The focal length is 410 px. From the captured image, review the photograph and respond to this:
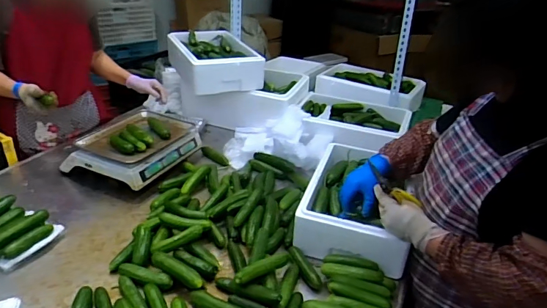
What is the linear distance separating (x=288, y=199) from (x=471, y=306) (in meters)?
0.535

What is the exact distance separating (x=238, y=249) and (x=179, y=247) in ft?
0.487

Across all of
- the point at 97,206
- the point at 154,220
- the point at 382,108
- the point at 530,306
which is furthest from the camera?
the point at 382,108

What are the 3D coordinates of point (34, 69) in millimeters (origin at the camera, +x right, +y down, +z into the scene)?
(-777, -275, 1325)

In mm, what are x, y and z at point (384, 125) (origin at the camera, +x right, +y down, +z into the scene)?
(431, -112, 1587)

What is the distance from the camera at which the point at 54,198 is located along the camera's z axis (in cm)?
121.2

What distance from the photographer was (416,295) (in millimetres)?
1013

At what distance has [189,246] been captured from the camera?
3.341 feet

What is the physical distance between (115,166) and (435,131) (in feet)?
3.021

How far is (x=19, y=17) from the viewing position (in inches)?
49.88

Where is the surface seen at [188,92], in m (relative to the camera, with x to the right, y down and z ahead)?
(-0.363, -0.263, 1.753)

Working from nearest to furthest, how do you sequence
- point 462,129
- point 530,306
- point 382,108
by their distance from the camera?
point 530,306
point 462,129
point 382,108

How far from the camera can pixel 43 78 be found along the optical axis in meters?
1.340

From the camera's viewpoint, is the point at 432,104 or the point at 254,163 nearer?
the point at 254,163

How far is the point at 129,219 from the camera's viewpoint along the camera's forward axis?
45.57 inches

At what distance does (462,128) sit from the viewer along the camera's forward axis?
0.924 meters

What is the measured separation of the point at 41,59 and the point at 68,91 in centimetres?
14.6

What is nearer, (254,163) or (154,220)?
(154,220)

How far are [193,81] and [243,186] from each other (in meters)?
0.475

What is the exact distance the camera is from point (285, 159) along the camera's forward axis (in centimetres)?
140.3

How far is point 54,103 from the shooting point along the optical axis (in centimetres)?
121.7

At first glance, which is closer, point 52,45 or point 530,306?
point 530,306

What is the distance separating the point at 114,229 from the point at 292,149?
60.0cm
